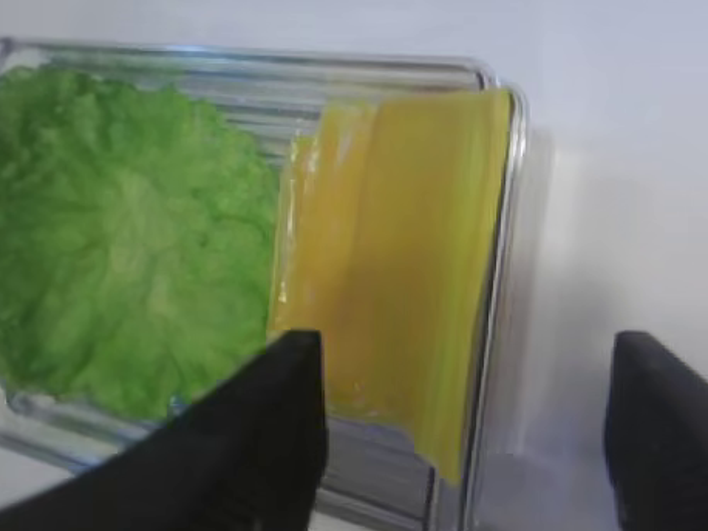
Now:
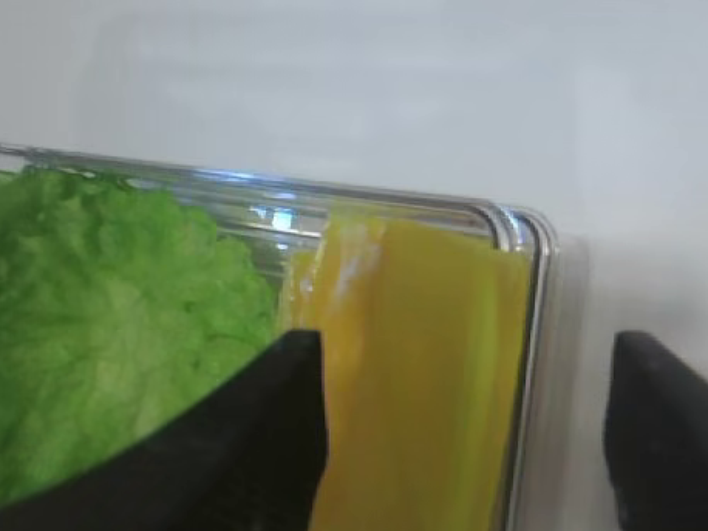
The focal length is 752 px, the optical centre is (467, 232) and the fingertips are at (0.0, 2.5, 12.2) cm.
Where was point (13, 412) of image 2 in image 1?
[33, 289]
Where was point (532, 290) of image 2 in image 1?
[505, 161]
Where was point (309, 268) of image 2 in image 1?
[309, 153]
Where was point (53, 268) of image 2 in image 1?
[69, 159]
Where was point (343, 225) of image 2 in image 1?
[339, 109]
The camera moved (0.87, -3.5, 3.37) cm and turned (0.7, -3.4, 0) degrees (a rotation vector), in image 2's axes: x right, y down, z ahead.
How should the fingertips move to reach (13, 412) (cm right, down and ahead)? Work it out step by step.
Same point in image 1: (33, 289)
Lens distortion: small
With the camera's turn undone = (33, 289) rotated by (-0.7, 3.4, 0) degrees = (90, 296)
Shift in y = 296 − 412 = -116 px
Pixels from centre = 296 − 232 = 64 px
Depth = (focal length × move down − pixels from centre × move ahead) ÷ shift = (752 × (-3.5) − 64 × 3.37) ÷ (-116) = (-2632 − 215.68) ÷ (-116) = -2847.68 ÷ (-116) = 24.5 cm
Right of the camera ≈ -14.6 cm
Down from the camera ≈ 5.8 cm
From the fingertips = (right, down, depth) − fingertips = (-14.6, 5.8, 24.5) − (0.0, 2.5, 12.2) = (-14.6, 3.3, 12.3) cm
If I closed now, would that point be between the fingertips? no
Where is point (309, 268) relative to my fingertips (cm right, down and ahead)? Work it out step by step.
Same point in image 1: (309, 153)
Lens distortion: small
With the camera's turn undone = (309, 153) rotated by (-0.7, 3.4, 0) degrees = (355, 163)
Shift in y = 163 − 268 = -105 px
Pixels from centre = 163 − 232 = -69 px
Depth = (focal length × move down − pixels from centre × move ahead) ÷ shift = (752 × (-3.5) − (-69) × 3.37) ÷ (-105) = (-2632 − (-232.53)) ÷ (-105) = -2399.47 ÷ (-105) = 22.9 cm
Right of the camera = (x − centre x) × depth ÷ focal length = (309 − 467) × 22.9 ÷ 752 = -4.8 cm
Down from the camera = (y − centre y) × depth ÷ focal length = (268 − 232) × 22.9 ÷ 752 = 1.1 cm
From the fingertips = (right, down, depth) − fingertips = (-4.8, 1.1, 22.9) − (0.0, 2.5, 12.2) = (-4.8, -1.4, 10.7) cm
If I closed now, would that point be between the fingertips? no
